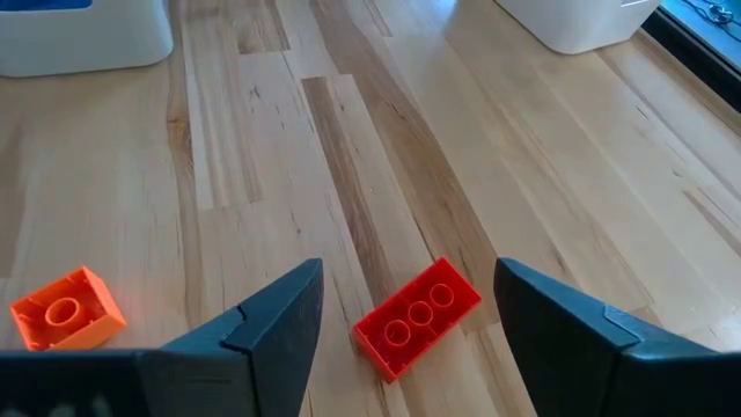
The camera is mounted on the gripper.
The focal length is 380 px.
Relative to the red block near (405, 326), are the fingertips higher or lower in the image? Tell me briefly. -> The fingertips are higher in the image.
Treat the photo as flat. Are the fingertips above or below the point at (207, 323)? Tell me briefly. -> In the photo, the fingertips are above the point at (207, 323).
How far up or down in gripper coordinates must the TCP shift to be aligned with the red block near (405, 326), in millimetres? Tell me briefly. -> It's 63mm down in the gripper's frame.
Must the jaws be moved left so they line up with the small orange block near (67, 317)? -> yep
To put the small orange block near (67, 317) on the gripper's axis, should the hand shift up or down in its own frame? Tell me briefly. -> Go down.
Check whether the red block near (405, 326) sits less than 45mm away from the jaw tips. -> nope
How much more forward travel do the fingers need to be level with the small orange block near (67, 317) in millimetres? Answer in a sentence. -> For the fingertips to be even with the small orange block near (67, 317), the arm must advance 50mm.
